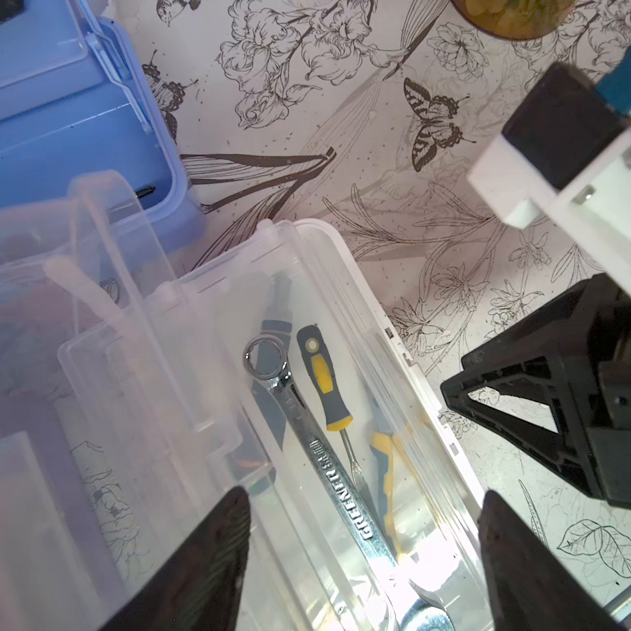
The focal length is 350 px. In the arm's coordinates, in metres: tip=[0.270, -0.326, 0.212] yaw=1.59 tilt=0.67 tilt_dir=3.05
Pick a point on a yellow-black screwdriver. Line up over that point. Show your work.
Yellow-black screwdriver: pixel (322, 376)
Where the gripper would land: (346, 428)
Gap right in the image ≈ -0.019 m
Gap up in the image ≈ 0.037 m
Image right, in the arm's axes = (cos(yaw), sin(yaw)) = (cos(1.59), sin(1.59)) = (-0.019, 1.000)
Image up, in the arm's axes = (-sin(yaw), cos(yaw)) = (-1.000, -0.019)
Move = gap right * image right + gap up * image up = -0.019 * (-0.019, 1.000) + 0.037 * (-1.000, -0.019) = (-0.037, -0.020) m
Target = tip + move = (0.270, -0.326) + (-0.037, -0.020) = (0.233, -0.346) m
Length of the move = sqrt((-0.037)^2 + (-0.020)^2) = 0.042 m
Lined up already (within 0.02 m)? 0.042 >= 0.02, so no
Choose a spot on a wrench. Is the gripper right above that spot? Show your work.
Wrench: pixel (314, 437)
Where the gripper would land: (346, 428)
Gap right in the image ≈ -0.024 m
Gap up in the image ≈ -0.003 m
Image right, in the arm's axes = (cos(yaw), sin(yaw)) = (cos(1.59), sin(1.59)) = (-0.019, 1.000)
Image up, in the arm's axes = (-sin(yaw), cos(yaw)) = (-1.000, -0.019)
Move = gap right * image right + gap up * image up = -0.024 * (-0.019, 1.000) + (-0.003) * (-1.000, -0.019) = (0.003, -0.024) m
Target = tip + move = (0.270, -0.326) + (0.003, -0.024) = (0.273, -0.350) m
Length of the move = sqrt(0.003^2 + (-0.024)^2) = 0.024 m
Lined up (within 0.02 m)? 0.024 >= 0.02, so no
